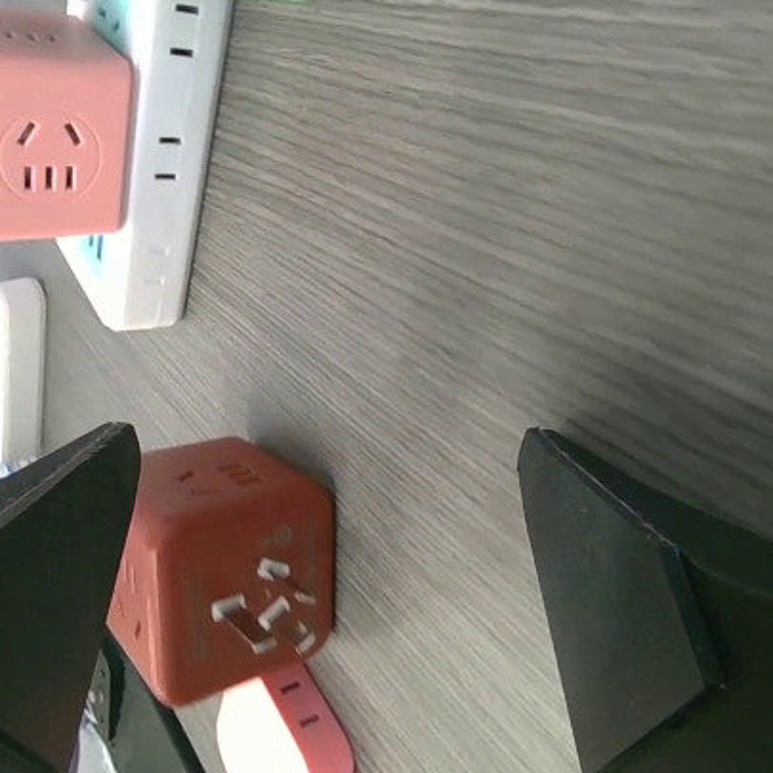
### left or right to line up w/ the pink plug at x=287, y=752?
left

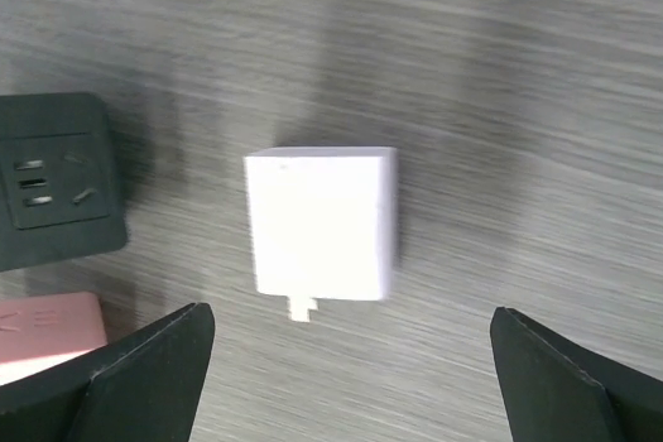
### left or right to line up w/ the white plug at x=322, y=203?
left

